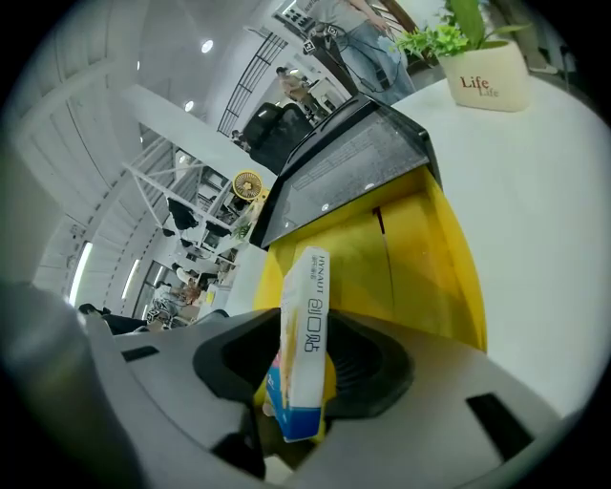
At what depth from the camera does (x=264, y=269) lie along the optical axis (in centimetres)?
18.3

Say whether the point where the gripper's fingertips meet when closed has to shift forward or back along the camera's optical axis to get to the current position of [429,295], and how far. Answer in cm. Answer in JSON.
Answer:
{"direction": "back", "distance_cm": 2.9}

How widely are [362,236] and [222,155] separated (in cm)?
150.1

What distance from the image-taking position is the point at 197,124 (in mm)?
942

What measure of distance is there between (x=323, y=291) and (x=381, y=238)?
0.244ft

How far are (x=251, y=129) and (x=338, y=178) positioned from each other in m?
1.128

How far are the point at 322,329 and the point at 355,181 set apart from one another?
113mm

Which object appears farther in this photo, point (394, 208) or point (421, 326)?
point (394, 208)

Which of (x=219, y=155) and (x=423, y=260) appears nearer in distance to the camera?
(x=423, y=260)

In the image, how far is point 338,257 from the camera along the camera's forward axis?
15.3 cm

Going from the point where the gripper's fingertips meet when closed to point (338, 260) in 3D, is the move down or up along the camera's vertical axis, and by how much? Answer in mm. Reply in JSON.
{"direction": "up", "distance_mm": 33}

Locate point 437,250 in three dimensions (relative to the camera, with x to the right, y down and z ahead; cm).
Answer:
(9.8, 0.7, 8.4)

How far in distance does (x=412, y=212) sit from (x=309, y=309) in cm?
11.9

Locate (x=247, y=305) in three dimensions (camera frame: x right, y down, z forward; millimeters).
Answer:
(-124, 140, 292)

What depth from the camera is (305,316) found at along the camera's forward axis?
0.096m

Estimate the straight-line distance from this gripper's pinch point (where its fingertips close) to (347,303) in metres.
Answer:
0.049

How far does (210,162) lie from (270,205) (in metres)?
1.461

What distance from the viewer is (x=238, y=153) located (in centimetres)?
120.6

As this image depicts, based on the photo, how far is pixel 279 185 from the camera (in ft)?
0.806

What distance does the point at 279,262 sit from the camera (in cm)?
19.7

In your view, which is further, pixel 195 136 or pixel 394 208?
pixel 195 136

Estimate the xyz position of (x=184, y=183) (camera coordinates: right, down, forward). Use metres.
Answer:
(-1.293, -0.628, 1.239)

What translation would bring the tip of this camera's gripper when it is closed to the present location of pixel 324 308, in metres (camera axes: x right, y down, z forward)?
(0.021, -0.006, -0.011)

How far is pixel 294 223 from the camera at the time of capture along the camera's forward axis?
0.500ft

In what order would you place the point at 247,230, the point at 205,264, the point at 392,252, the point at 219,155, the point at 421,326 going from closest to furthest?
1. the point at 421,326
2. the point at 392,252
3. the point at 247,230
4. the point at 219,155
5. the point at 205,264

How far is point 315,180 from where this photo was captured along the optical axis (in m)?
0.162

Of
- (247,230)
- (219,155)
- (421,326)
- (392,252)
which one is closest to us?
(421,326)
